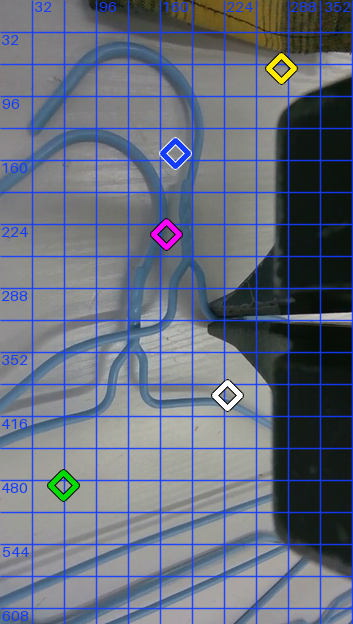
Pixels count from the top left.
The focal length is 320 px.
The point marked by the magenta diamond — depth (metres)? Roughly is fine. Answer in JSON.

{"value_m": 0.14}

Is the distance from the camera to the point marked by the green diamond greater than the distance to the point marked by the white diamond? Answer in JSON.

{"value": false}

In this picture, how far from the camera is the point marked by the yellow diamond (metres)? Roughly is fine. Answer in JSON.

{"value_m": 0.14}

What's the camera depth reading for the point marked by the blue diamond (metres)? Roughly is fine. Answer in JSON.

{"value_m": 0.13}

